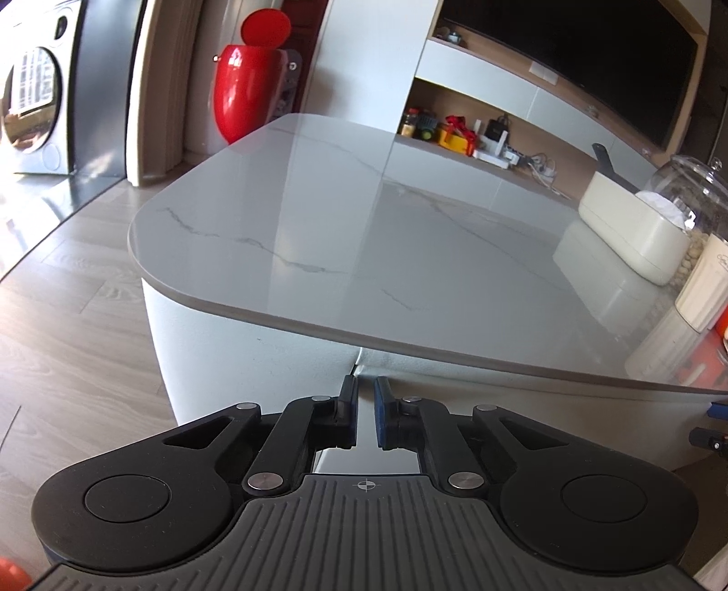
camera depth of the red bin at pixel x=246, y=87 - 98 cm.
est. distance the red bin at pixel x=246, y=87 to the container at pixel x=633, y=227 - 121 cm.
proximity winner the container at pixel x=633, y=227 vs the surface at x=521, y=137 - The container at pixel x=633, y=227.
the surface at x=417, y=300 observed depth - 19 cm.
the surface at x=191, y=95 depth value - 116 cm.
